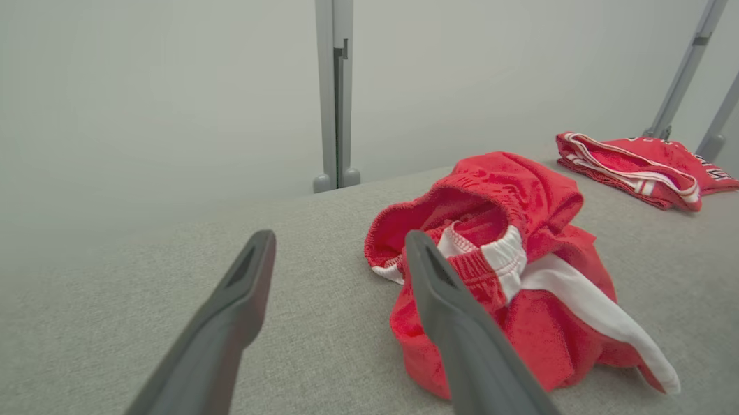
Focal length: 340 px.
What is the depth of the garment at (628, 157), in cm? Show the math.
Actual size ≈ 18.8 cm
Endpoints: (570, 132), (710, 193)
Size in the image = √((710 − 570)² + (193 − 132)²) = 153 px
Depth = focal length × actual size ÷ size in the image = 340 × 18.8 ÷ 153 = 41.8 cm
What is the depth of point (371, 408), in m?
0.21
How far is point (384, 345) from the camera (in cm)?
24.0
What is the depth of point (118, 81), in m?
0.52
